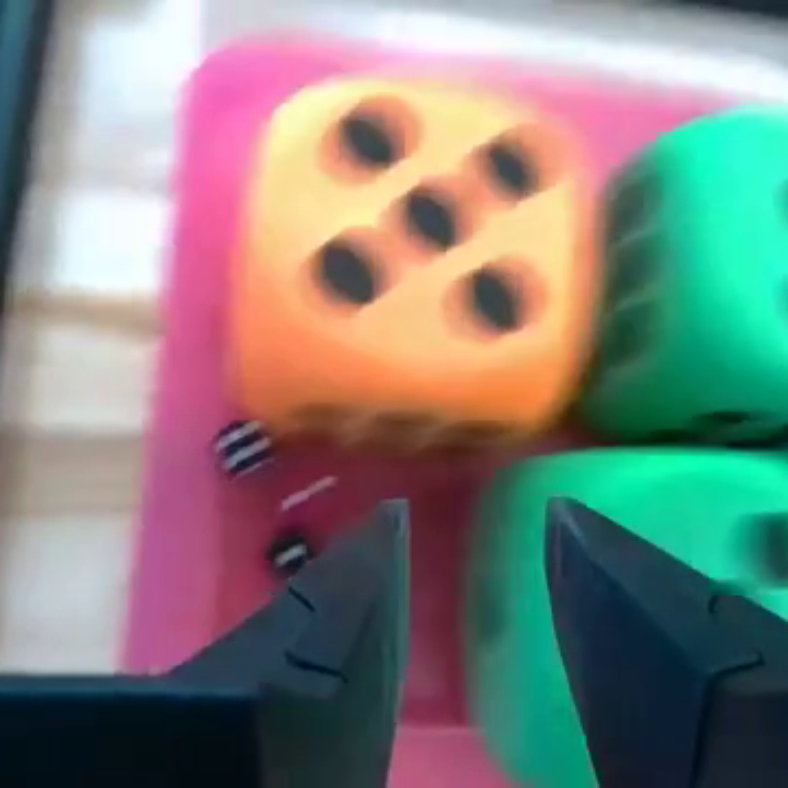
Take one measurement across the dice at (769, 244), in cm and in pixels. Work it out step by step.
Actual size ≈ 8.5 cm
Edge pixels: (765, 440), (773, 111)
Apparent size = sqrt((773 - 765)^2 + (440 - 111)^2) = 329 px
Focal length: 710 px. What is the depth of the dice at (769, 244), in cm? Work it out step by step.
Distance = focal length * actual size / apparent size = 710 * 8.5 / 329 = 18.3 cm
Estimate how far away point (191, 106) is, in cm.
24.2
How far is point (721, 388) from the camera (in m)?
0.170
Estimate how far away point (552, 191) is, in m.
0.163
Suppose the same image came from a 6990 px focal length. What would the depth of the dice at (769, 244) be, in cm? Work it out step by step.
Distance = focal length * actual size / apparent size = 6990 * 8.5 / 329 = 180.6 cm
